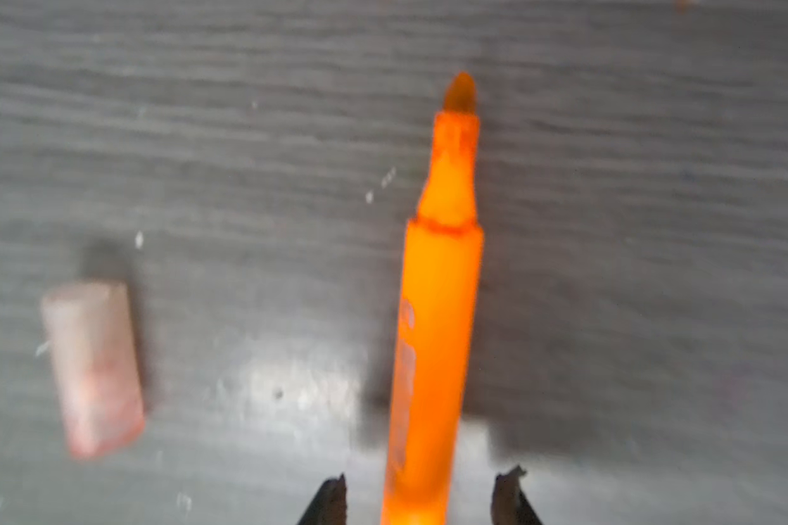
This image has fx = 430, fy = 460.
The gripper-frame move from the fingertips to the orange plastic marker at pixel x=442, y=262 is 0.004 metres to the right, 0.051 metres up and 0.008 metres forward.
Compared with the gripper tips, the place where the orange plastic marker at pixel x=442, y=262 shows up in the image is higher.
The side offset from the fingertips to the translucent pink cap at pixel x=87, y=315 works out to 0.072 metres to the left.
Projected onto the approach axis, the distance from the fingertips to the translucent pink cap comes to 0.016 metres.
